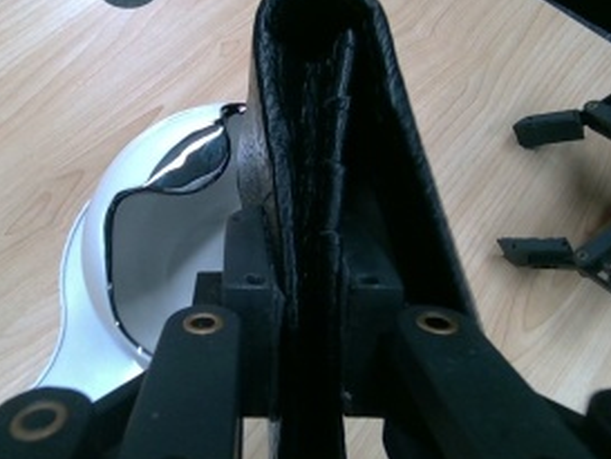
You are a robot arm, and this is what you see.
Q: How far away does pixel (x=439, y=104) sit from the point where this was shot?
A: about 37.9 cm
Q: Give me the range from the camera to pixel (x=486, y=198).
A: about 35.4 cm
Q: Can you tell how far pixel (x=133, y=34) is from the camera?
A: about 34.9 cm
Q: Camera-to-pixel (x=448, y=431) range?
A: about 5.9 cm
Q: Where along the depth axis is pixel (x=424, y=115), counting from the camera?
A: about 37.2 cm
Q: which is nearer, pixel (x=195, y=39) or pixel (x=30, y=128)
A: pixel (x=30, y=128)
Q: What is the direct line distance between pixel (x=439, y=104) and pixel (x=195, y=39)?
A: about 19.0 cm
